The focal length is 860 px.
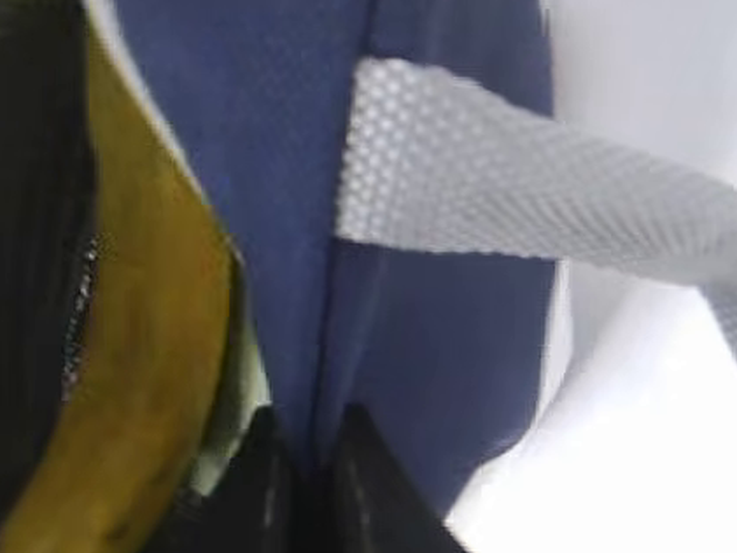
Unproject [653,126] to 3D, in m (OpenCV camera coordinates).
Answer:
(0.088, -0.047, 0.275)

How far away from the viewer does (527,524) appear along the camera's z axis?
303 millimetres

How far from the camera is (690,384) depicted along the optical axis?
0.272 metres

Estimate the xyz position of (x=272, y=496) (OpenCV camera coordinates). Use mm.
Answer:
(-10, 23, 91)

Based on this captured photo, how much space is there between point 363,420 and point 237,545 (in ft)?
0.107

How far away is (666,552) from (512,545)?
52mm

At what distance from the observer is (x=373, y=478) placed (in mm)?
95

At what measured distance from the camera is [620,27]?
0.916 ft

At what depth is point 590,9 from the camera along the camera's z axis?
284mm

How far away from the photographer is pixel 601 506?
0.290 metres

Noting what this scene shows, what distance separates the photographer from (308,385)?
0.108 meters

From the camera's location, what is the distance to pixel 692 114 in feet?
0.888

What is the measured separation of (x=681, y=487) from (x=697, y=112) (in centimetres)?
11.6

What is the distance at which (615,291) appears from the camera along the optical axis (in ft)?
0.918

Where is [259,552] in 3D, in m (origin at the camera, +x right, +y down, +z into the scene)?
(-0.010, 0.026, 0.081)
